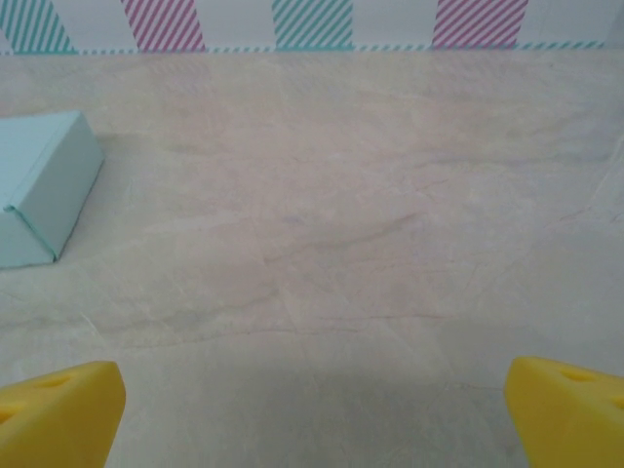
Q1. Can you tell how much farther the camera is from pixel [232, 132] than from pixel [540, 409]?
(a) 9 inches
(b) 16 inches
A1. (a)

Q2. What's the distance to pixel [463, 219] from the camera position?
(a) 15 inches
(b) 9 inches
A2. (b)

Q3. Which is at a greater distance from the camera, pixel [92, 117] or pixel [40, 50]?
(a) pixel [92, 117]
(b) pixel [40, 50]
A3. (b)

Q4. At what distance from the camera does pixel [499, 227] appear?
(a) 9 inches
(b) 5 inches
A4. (a)

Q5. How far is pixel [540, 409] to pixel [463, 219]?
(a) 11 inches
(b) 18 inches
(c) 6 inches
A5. (c)

